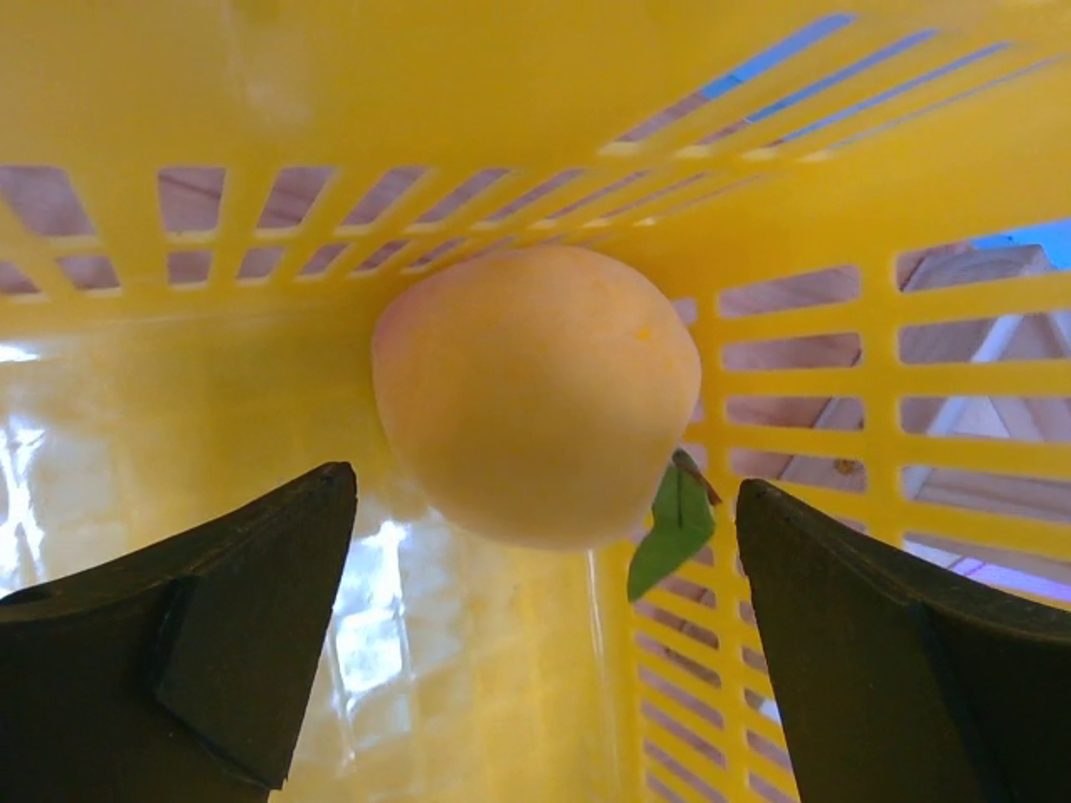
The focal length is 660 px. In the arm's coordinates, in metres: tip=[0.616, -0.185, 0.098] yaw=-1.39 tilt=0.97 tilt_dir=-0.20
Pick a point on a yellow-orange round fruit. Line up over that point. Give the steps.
Yellow-orange round fruit: at (536, 395)
Spot straight below the gripper: (538, 487)
Error right in the image: about -0.003 m
Error up in the image: about 0.021 m
Image right, in the arm's axes = (cos(yaw), sin(yaw)) = (cos(-1.39), sin(-1.39)) = (0.180, -0.984)
Image up, in the arm's axes = (-sin(yaw), cos(yaw)) = (0.984, 0.180)
Move = error right * image right + error up * image up = -0.003 * (0.180, -0.984) + 0.021 * (0.984, 0.180) = (0.020, 0.007) m
Target = tip + move = (0.616, -0.185) + (0.020, 0.007) = (0.636, -0.178) m
Length of the move = sqrt(0.020^2 + 0.007^2) = 0.021 m
Already lined up (within 0.02 m)? 0.021 >= 0.02, so no
